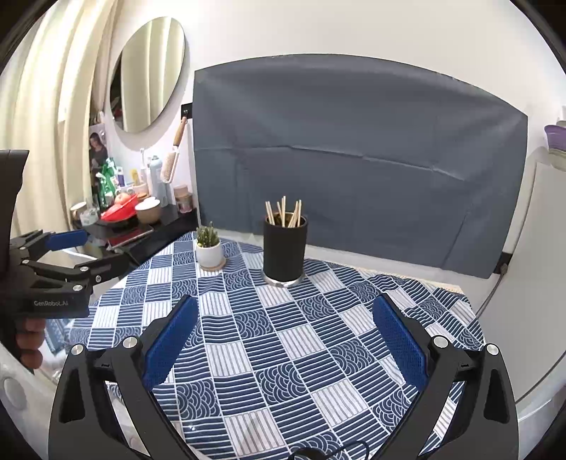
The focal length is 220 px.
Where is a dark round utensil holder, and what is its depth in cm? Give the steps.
Pixel: (283, 245)
Edge pixels: (264, 249), (304, 249)
Span in pixels = 304 - 264 = 40 px
True span ≈ 9.6 cm
Depth = focal length × true span / span in pixels = 220 × 9.6 / 40 = 52.8 cm
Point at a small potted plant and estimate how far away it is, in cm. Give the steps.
Pixel: (209, 248)
Edge pixels: (204, 226), (212, 269)
Span in pixels = √((212 - 204)² + (269 - 226)²) = 44 px
True span ≈ 11.7 cm
Depth = focal length × true span / span in pixels = 220 × 11.7 / 44 = 58.5 cm
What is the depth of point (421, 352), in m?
0.062
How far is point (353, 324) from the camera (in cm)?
42.4
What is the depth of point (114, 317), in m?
0.369
